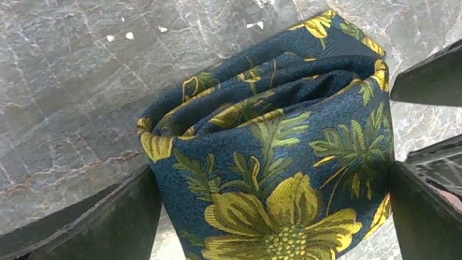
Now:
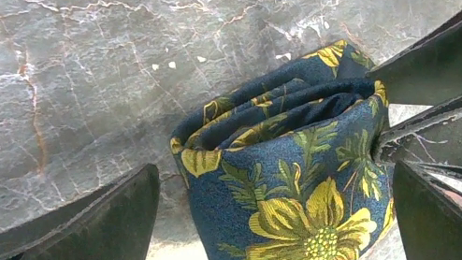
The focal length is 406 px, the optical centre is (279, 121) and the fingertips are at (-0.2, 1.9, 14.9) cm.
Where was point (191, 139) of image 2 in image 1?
[164, 119]
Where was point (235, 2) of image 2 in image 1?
out of view
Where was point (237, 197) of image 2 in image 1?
[191, 188]
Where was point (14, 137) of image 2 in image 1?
out of view
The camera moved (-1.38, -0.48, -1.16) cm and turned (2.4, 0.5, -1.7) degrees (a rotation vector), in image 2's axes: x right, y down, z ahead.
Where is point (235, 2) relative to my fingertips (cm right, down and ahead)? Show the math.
Same point in image 1: out of view, so can't triangulate
Depth ≈ 18.4 cm
Right of the camera = (x − centre x) × depth / focal length = (235 − 279) × 18.4 / 406 = -2.0 cm
Down from the camera = (y − centre y) × depth / focal length = (2 − 121) × 18.4 / 406 = -5.4 cm
From the fingertips = (right, down, depth) − fingertips = (-2.0, -5.4, 18.4) − (-0.2, 1.9, 14.9) = (-1.8, -7.3, 3.5) cm
Between the fingers? no
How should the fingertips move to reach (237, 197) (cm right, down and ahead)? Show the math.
Same point in image 1: (191, 188)
Lens distortion: small
Corrected for the turn = (191, 188) rotated by (-2.4, -0.5, 1.7) degrees = (184, 203)
Shift in x = 184 − 237 = -53 px
Pixels from centre = 184 − 279 = -95 px
Depth = (focal length × move right − pixels from centre × move ahead) / shift = (406 × (-1.38) − (-95) × (-1.16)) / (-53) = (-560.28 − 110.2) / (-53) = -670.48 / (-53) = 12.7 cm
Right of the camera = (x − centre x) × depth / focal length = (237 − 279) × 12.7 / 406 = -1.3 cm
Down from the camera = (y − centre y) × depth / focal length = (197 − 121) × 12.7 / 406 = 2.4 cm
From the fingertips = (right, down, depth) − fingertips = (-1.3, 2.4, 12.7) − (-0.2, 1.9, 14.9) = (-1.1, 0.5, -2.2) cm
Between the fingers? maybe
